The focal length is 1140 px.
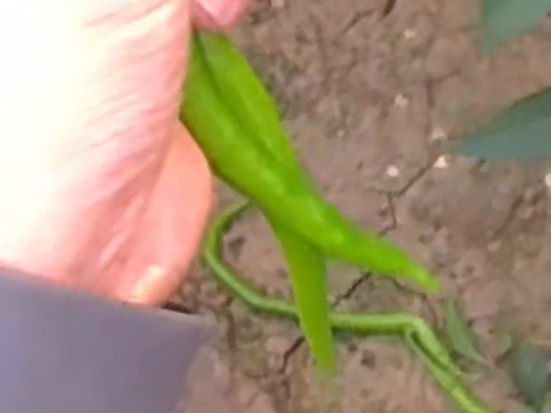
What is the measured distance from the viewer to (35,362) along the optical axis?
0.717 ft

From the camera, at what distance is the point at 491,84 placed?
933mm

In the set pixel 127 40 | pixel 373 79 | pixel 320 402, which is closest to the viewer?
pixel 127 40

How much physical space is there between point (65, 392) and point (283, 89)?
0.747 m

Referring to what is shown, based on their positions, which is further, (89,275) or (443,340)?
(443,340)

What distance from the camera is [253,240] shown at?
36.41 inches

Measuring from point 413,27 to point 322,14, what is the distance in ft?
0.262

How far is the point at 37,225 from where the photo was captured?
0.213 meters

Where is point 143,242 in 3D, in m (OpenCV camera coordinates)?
(-0.027, 0.007, 0.239)

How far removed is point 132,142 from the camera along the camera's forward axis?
8.47 inches

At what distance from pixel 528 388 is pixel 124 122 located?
0.694 metres

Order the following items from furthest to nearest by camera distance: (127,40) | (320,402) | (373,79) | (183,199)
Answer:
(373,79) → (320,402) → (183,199) → (127,40)

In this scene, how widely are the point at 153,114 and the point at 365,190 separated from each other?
0.724 metres

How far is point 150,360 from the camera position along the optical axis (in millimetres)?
242

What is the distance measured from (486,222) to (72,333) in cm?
72.6

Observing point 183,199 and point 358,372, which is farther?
point 358,372

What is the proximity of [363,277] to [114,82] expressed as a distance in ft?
2.310

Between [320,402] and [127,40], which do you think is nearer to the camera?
[127,40]

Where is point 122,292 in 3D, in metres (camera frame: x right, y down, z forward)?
(-0.031, 0.017, 0.236)

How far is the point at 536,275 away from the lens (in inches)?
35.56

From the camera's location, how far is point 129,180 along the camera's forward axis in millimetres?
221

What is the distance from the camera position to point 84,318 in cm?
22.5

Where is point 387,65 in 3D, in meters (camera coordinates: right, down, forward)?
(0.095, -0.120, 0.967)
